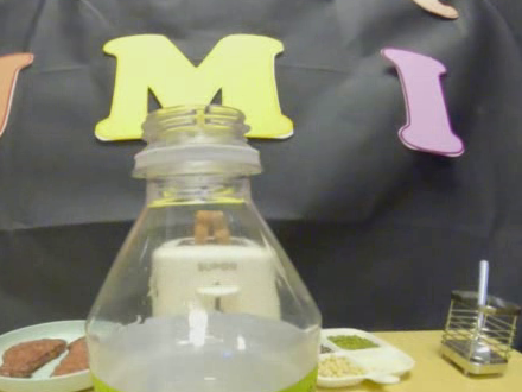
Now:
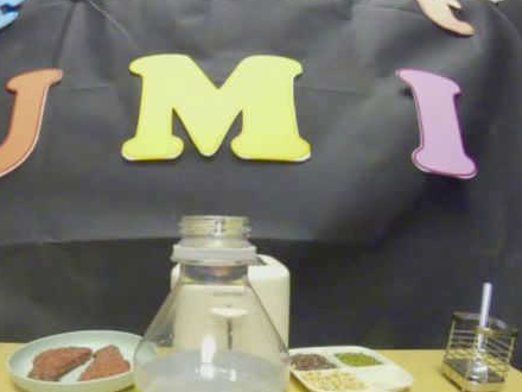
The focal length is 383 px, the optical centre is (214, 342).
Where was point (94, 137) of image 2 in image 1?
[66, 119]
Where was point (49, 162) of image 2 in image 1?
[18, 146]
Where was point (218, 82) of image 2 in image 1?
[196, 61]
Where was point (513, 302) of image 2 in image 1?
[503, 282]
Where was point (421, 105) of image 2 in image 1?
[407, 83]
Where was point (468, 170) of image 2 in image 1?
[455, 148]
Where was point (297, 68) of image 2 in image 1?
[278, 46]
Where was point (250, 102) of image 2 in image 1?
[230, 80]
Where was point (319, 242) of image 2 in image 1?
[305, 221]
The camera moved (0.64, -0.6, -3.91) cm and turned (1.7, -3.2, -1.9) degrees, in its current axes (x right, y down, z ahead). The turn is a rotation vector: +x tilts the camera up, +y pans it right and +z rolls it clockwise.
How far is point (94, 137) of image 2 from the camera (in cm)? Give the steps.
Match in image 1: (66, 119)
Lens distortion: too large to triangulate
Estimated depth ≈ 58.1 cm
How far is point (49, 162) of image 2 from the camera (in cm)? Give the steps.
Match in image 1: (18, 146)
Lens distortion: too large to triangulate
Estimated depth ≈ 58.5 cm
